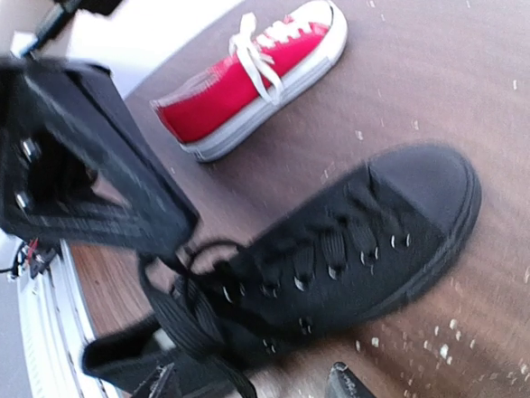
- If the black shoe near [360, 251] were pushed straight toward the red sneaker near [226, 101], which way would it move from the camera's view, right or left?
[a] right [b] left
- [b]
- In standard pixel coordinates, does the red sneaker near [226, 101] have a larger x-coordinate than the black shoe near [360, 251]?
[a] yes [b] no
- [b]
